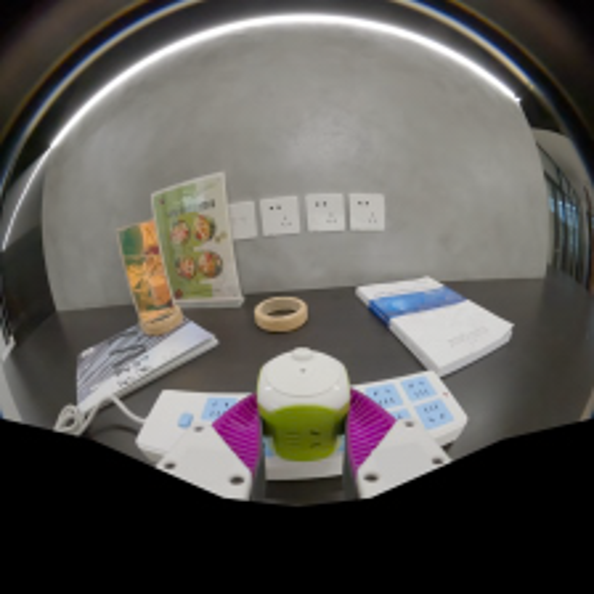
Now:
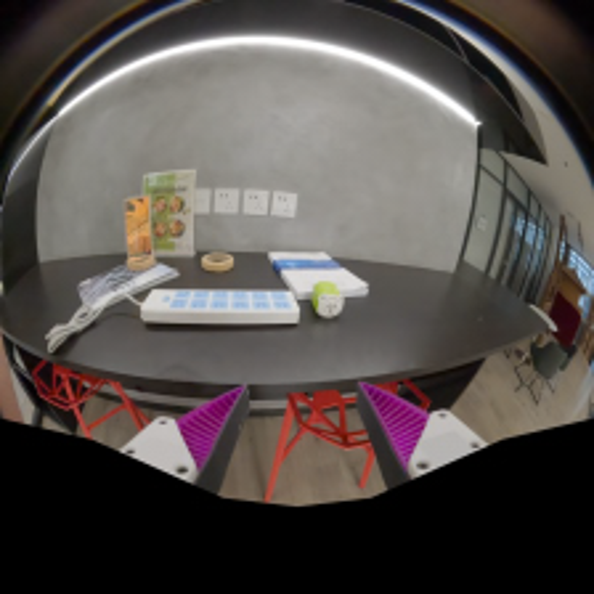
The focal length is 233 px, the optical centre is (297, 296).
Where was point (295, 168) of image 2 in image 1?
[373, 158]
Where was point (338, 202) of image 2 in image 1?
[435, 203]
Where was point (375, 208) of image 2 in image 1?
[475, 207]
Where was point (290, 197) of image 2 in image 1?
[374, 200]
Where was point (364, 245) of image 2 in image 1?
[470, 259]
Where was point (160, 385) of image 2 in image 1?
out of view
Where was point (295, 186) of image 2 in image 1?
[378, 184]
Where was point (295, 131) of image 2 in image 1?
[359, 108]
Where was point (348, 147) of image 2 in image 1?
[429, 127]
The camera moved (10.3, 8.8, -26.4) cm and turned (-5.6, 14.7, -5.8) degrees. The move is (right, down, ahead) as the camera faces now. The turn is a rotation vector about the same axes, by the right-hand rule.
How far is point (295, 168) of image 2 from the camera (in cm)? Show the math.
Match in image 1: (373, 158)
Lens distortion: too large to triangulate
Estimated depth ≈ 72.6 cm
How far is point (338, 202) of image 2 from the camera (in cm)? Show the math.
Match in image 1: (435, 203)
Lens distortion: too large to triangulate
Estimated depth ≈ 81.2 cm
